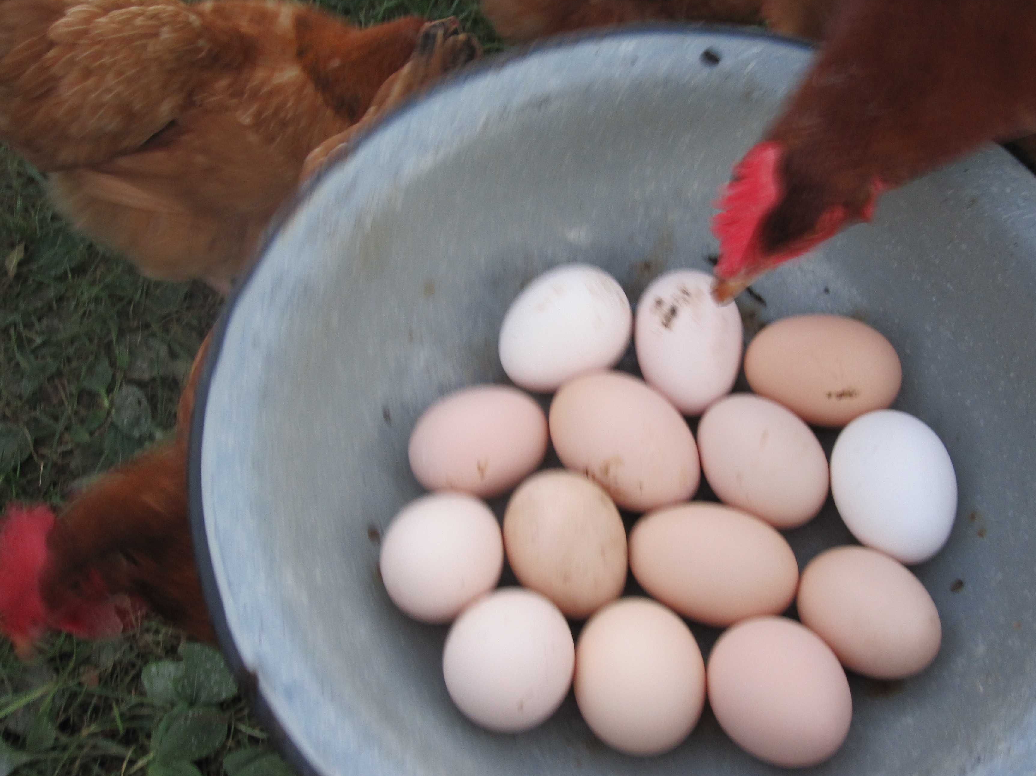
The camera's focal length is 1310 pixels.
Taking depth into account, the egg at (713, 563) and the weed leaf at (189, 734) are 30 cm apart.
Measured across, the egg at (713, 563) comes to 4 cm.
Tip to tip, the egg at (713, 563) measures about 6 cm.
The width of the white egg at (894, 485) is 4 cm.
